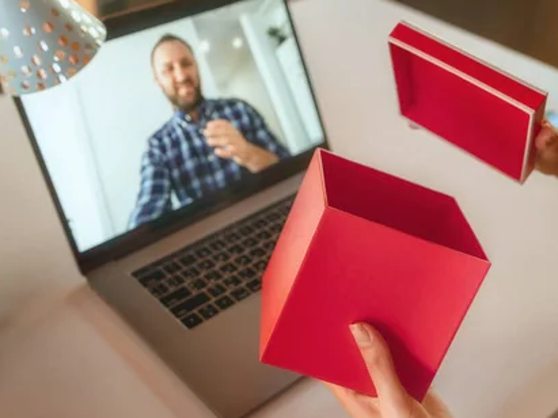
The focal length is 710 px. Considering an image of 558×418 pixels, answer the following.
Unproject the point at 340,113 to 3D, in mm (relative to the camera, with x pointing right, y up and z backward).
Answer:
(88, 138, -1020)

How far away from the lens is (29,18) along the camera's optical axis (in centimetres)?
44

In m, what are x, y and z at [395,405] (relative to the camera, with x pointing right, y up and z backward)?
(0.08, -0.14, -0.51)

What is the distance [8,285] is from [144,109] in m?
0.22

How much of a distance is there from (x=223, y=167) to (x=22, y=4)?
383 mm

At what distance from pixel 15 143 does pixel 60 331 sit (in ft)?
1.15

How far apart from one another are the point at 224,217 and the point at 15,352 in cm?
26

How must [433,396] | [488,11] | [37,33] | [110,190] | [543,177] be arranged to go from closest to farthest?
[37,33], [433,396], [110,190], [543,177], [488,11]

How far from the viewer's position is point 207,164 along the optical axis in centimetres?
79

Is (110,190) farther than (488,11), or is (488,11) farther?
(488,11)

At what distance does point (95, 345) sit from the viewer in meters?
0.67

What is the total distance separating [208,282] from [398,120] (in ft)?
1.39

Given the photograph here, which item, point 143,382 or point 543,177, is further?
point 543,177

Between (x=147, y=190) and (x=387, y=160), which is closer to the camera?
(x=147, y=190)

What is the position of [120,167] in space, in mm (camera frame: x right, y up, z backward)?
(-159, 42, -722)

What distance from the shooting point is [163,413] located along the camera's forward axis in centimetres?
61

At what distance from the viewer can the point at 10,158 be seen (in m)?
0.91

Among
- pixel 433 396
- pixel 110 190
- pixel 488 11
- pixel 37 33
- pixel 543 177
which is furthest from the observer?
pixel 488 11

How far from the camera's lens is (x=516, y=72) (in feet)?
3.59

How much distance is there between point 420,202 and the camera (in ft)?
1.88

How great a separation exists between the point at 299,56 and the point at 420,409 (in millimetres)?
468

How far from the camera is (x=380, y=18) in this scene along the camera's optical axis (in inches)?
49.8

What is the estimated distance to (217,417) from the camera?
61 cm
